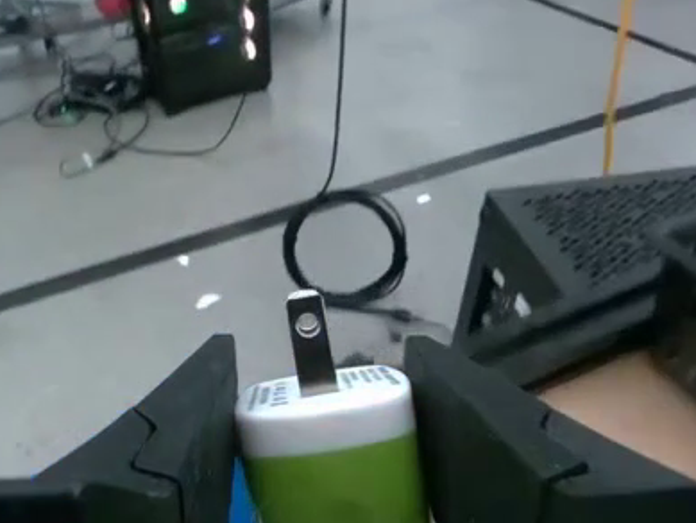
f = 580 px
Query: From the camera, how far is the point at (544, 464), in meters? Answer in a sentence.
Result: The point at (544, 464) lies at roughly 0.065 m from the camera.
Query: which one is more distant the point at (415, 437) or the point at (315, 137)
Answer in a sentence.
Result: Between the point at (415, 437) and the point at (315, 137), the more distant from the lens is the point at (315, 137).
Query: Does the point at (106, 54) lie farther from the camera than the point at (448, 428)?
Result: Yes
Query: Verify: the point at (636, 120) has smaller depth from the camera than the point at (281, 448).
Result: No
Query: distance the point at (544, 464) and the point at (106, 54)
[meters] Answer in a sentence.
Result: In the real scene, the point at (544, 464) and the point at (106, 54) are separated by 2.714 m, point to point.
